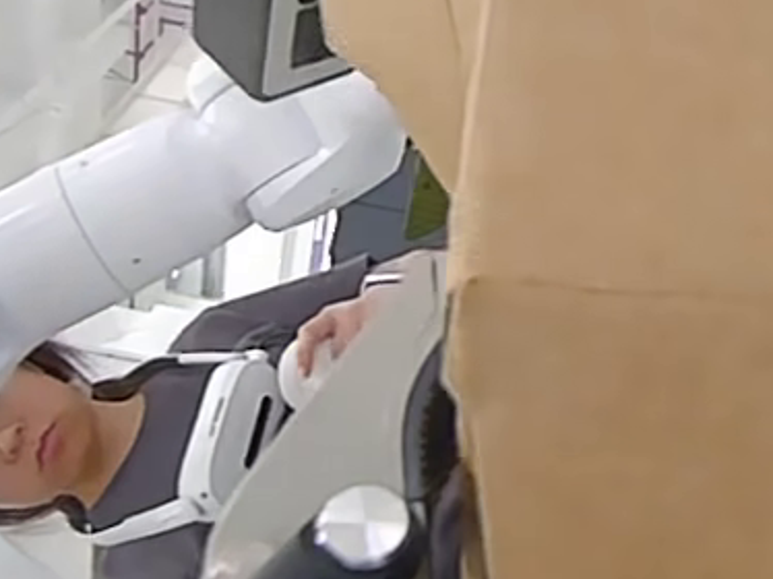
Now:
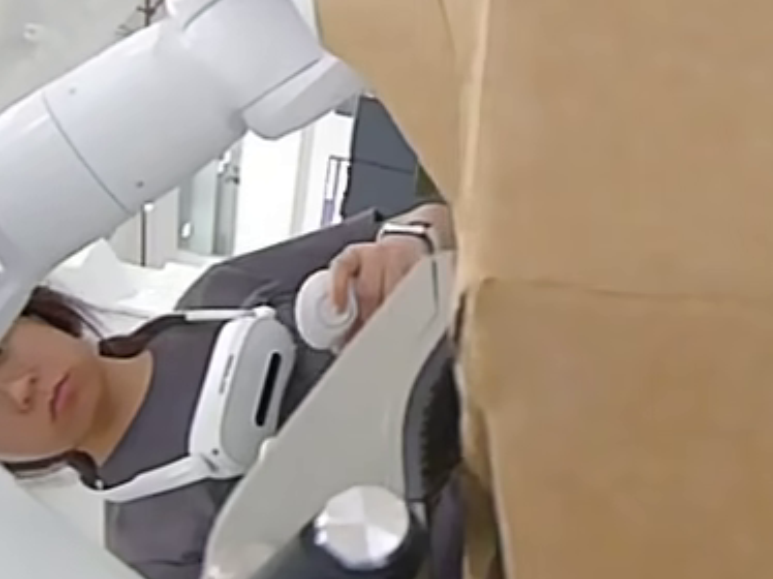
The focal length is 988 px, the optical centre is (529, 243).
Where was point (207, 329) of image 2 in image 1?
[199, 372]
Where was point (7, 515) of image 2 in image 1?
out of view
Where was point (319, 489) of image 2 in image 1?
on the gripper
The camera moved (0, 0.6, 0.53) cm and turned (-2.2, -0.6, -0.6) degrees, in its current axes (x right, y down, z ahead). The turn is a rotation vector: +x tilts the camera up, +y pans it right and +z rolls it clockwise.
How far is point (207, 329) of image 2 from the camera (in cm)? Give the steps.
In image 1: (199, 372)
Lens distortion: small
With the camera's turn undone = (199, 372) rotated by (2.2, 0.6, 0.6) degrees = (211, 330)
Shift in x = 211 − 207 = 4 px, too small to triangulate
Depth ≈ 97.4 cm
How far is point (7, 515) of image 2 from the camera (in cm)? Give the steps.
In image 1: out of view, so can't triangulate
Depth ≈ 42.7 cm
